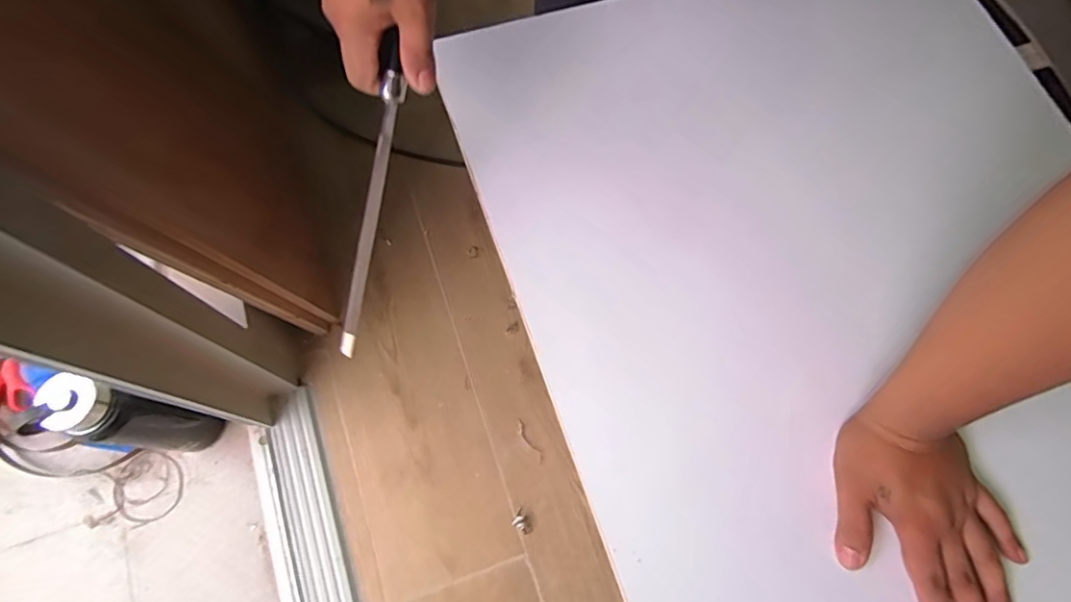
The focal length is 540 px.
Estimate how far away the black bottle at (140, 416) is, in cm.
72.6
